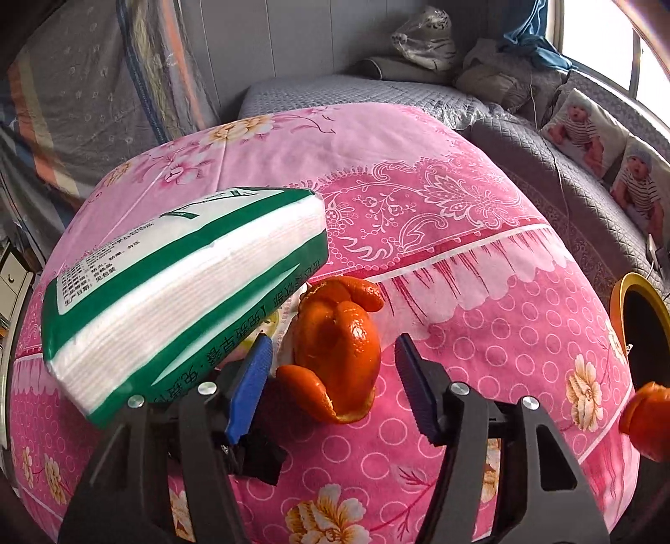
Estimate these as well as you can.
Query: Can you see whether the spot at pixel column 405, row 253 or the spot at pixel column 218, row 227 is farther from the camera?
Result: the spot at pixel column 405, row 253
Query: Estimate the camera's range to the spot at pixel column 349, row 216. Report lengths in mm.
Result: 207 mm
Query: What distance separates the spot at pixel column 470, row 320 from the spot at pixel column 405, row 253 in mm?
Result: 67 mm
